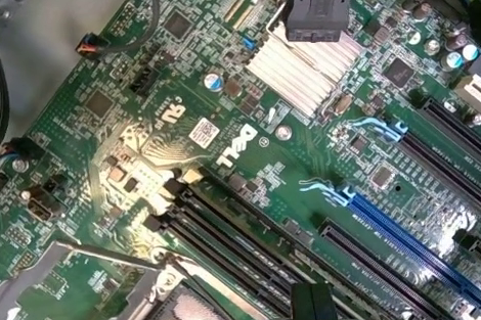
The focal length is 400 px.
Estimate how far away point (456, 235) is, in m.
0.215
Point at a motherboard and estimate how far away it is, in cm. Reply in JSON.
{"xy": [388, 167], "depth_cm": 21.4}
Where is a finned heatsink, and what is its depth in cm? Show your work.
Location: (302, 72)
Edge pixels: (270, 32), (336, 83)
Size in pixels = √((336 − 270)² + (83 − 32)²) = 83 px
True size ≈ 4.3 cm
Depth = focal length × true size / size in pixels = 400 × 4.3 / 83 = 20.7 cm
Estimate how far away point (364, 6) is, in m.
0.210
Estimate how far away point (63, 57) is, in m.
0.228
